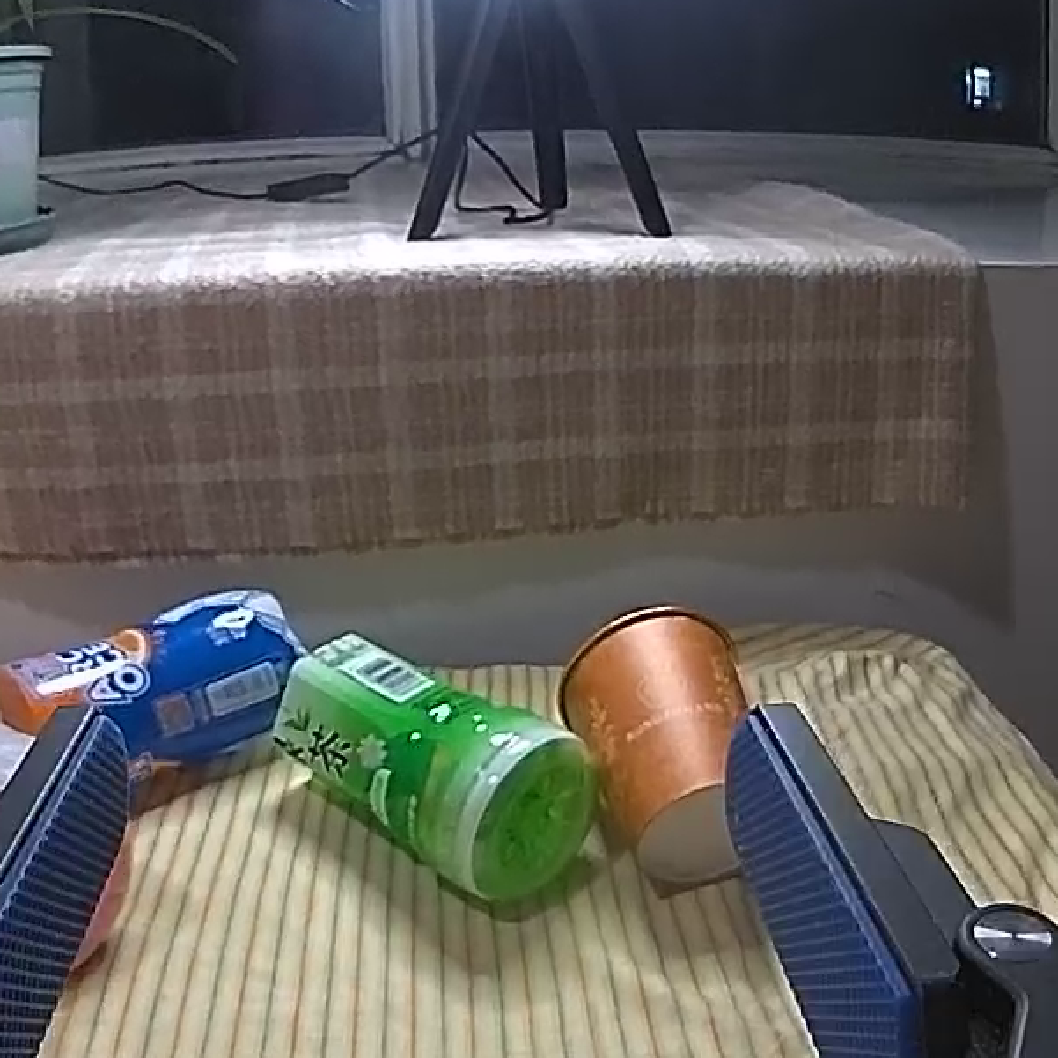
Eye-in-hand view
Quick check: width of the green tea bottle (cm)?
=> 5.8 cm
Which has the lower depth value, the tripod near <532, 4> or the green tea bottle?
=> the green tea bottle
In three-dimensional space, how far apart are the tripod near <532, 4> and the green tea bottle near <483, 791> (cm)?
=> 38.4 cm
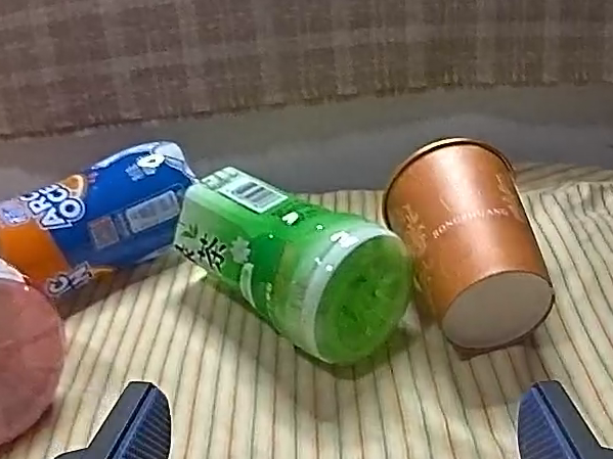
Quick check: width of the green bottle (cm)?
=> 5.7 cm
